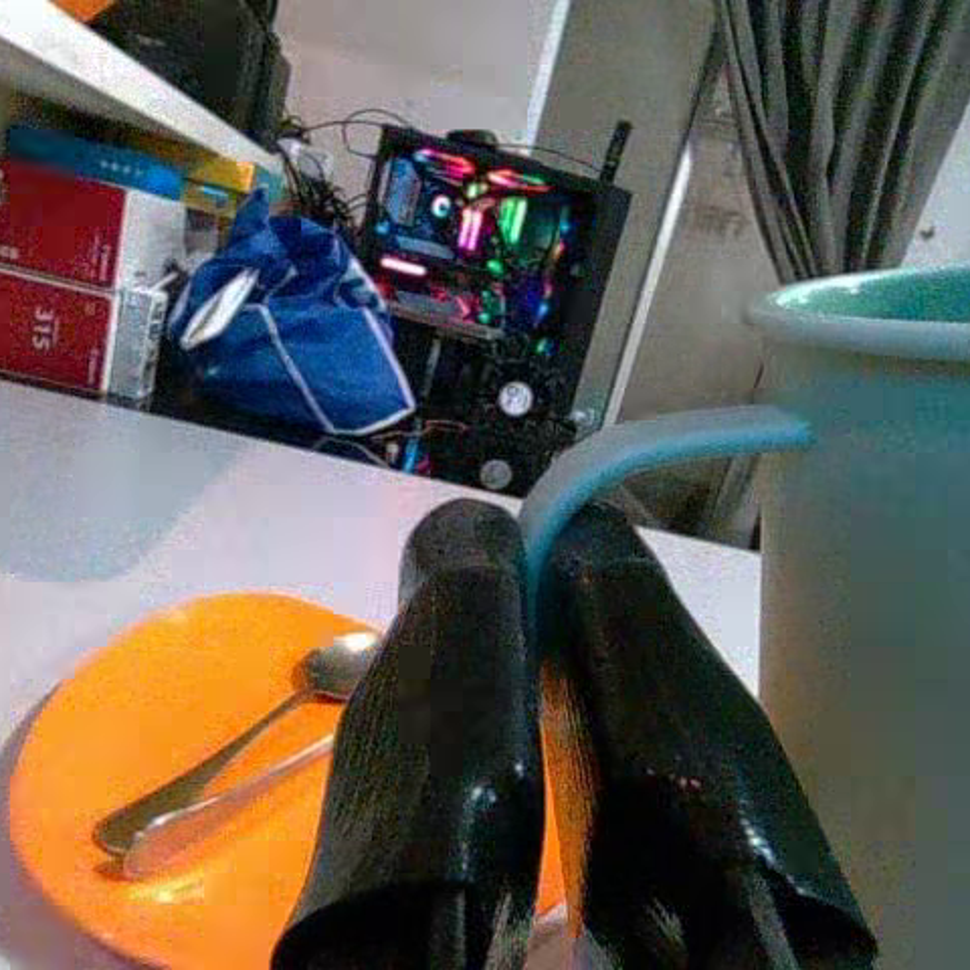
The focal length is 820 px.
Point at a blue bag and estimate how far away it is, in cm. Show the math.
Location: (287, 324)
Opposite edges: (192, 273), (410, 391)
Size in the image = sqrt((410 - 192)**2 + (391 - 273)**2) = 248 px
Physical size ~ 26.7 cm
Distance = focal length * physical size / size in the image = 820 * 26.7 / 248 = 88.3 cm
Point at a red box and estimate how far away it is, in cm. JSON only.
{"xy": [45, 277], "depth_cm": 81.9}
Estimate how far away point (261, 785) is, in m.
0.297
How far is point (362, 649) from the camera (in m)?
0.396
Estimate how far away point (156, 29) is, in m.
0.969
